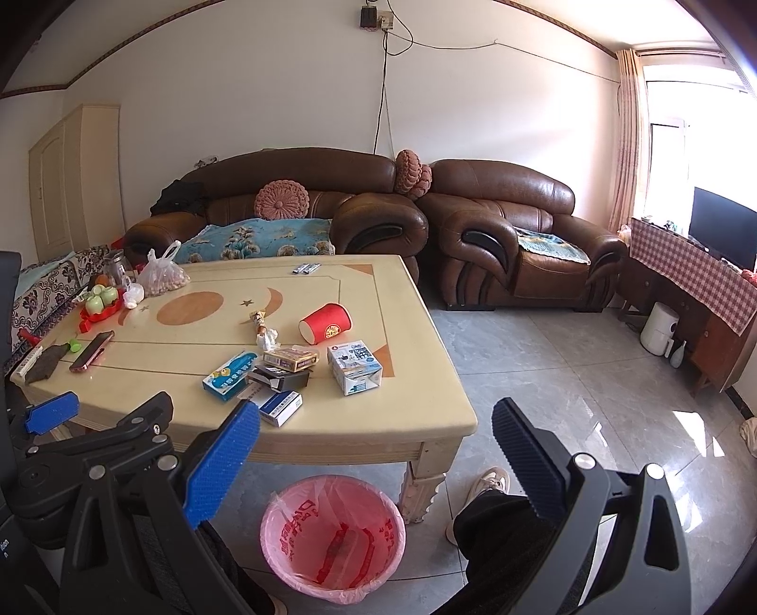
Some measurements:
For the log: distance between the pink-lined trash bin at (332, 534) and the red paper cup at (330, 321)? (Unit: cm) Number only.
53.8

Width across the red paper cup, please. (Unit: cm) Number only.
6.1

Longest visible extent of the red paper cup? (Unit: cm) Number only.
10.1

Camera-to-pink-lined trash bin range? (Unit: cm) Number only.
57.9

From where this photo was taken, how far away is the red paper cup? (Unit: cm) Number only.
56.0

